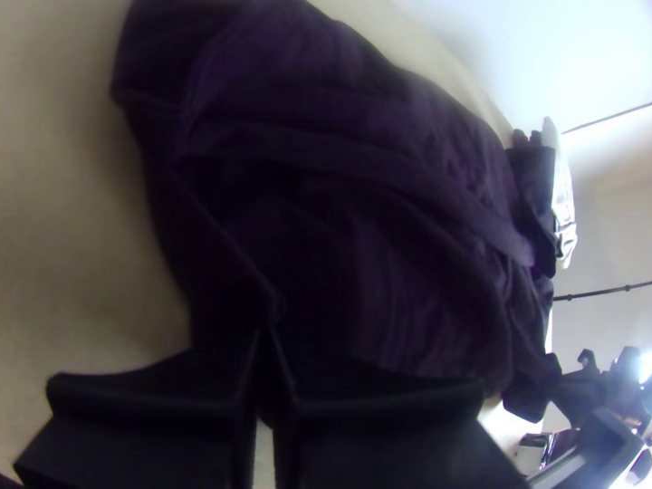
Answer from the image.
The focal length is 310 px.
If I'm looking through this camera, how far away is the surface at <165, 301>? 9.9 cm
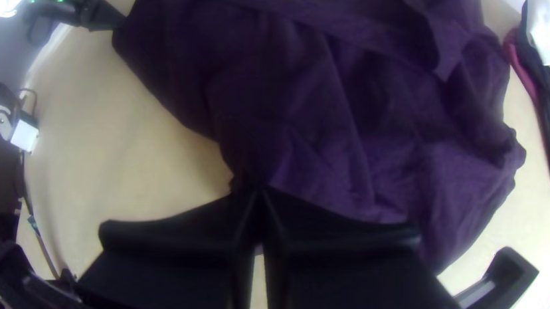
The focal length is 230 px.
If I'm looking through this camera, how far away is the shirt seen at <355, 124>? 13.4 cm
